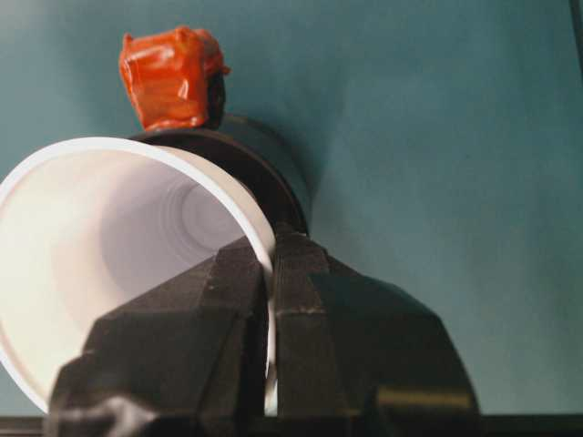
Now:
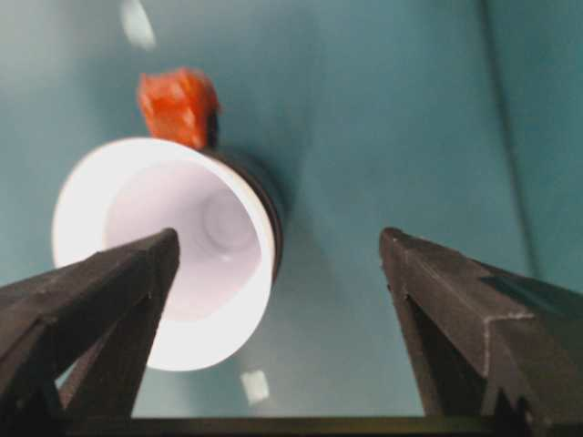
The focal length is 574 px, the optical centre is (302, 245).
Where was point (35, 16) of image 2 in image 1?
out of view
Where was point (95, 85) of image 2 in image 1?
[71, 38]
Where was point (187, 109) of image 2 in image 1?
[182, 79]
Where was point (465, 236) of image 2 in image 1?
[528, 222]
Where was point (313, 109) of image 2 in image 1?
[346, 67]
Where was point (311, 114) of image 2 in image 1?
[343, 73]
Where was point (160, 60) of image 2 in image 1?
[152, 5]
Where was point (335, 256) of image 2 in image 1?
[370, 245]
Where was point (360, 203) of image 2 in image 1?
[401, 183]
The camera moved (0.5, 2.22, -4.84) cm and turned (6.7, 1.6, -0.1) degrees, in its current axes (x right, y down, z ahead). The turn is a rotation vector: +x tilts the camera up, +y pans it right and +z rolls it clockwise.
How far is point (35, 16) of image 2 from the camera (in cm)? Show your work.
In image 1: out of view, so can't triangulate
Depth by eye ≈ 25.5 cm
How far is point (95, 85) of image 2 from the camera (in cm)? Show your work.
In image 1: (71, 38)
Lens distortion: small
Corrected for the turn = (71, 38) rotated by (-6.7, -1.6, 0.1) degrees = (61, 109)
Disparity in x = 61 - 95 = -34 px
Pixels from centre = 61 - 302 = -241 px
Depth = (focal length · move right - pixels from centre · move ahead) / disparity = (574 · 0.5 - (-241) · (-4.84)) / (-34) = (287 - 1166.44) / (-34) = -879.44 / (-34) = 25.9 cm
